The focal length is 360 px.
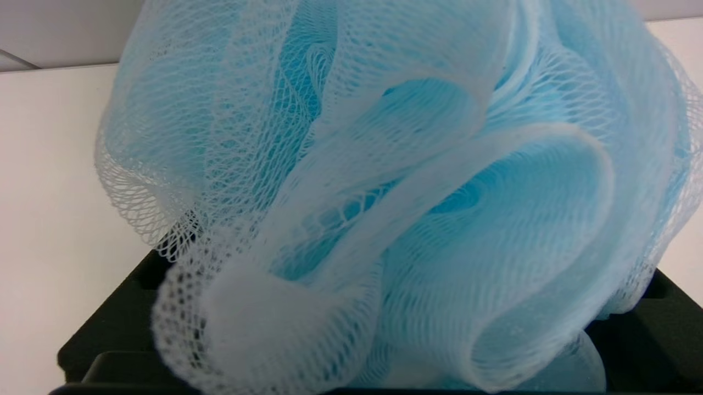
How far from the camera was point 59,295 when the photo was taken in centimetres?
14.6

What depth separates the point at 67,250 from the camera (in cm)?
14.6

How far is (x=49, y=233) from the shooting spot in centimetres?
14.6

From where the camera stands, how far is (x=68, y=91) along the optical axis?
14.5 cm

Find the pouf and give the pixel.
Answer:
(384,192)

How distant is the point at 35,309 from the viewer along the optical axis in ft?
0.476

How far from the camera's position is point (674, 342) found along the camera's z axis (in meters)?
0.062

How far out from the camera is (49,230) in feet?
0.478
